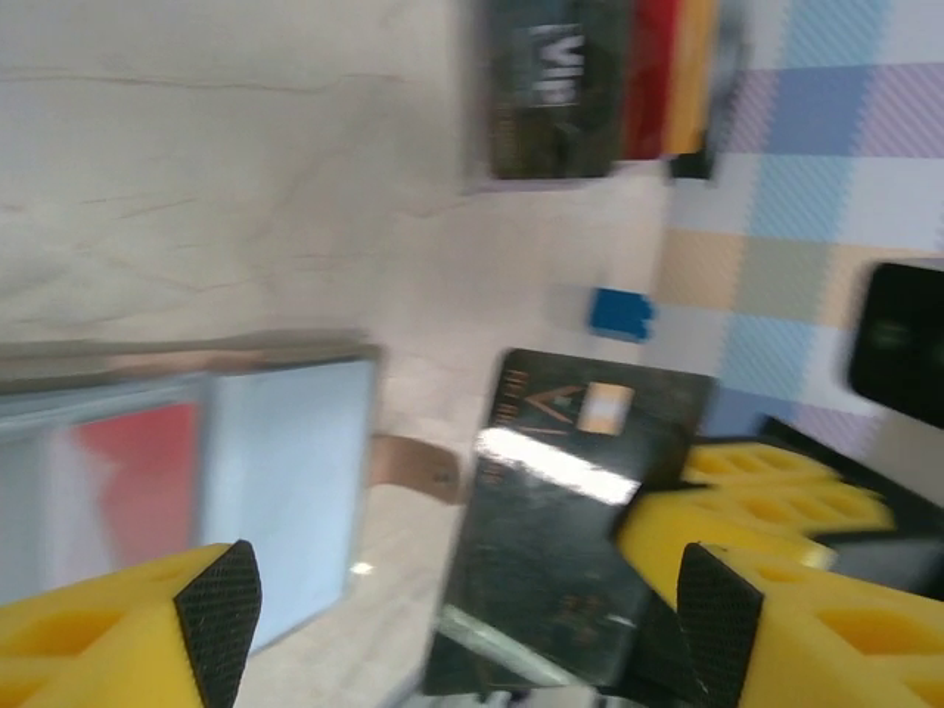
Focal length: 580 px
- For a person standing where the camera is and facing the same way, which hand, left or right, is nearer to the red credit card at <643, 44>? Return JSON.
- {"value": "right"}
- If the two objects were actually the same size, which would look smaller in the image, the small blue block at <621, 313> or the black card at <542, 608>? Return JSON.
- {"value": "the small blue block"}
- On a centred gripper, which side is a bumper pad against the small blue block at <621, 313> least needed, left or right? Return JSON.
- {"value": "left"}
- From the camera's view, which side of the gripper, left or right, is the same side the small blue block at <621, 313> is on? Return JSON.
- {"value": "right"}
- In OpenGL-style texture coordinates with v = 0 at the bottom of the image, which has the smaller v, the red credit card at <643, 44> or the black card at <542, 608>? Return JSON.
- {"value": "the black card"}
